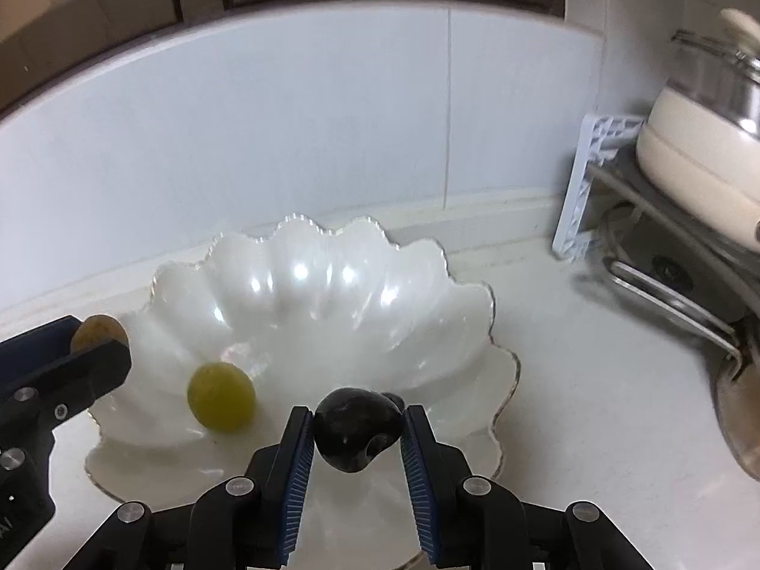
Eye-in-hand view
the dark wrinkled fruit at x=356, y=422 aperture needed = 1.1 in.
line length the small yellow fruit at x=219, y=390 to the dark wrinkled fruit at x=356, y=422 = 5.8 in.
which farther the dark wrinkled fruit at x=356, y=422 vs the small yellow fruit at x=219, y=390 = The small yellow fruit.
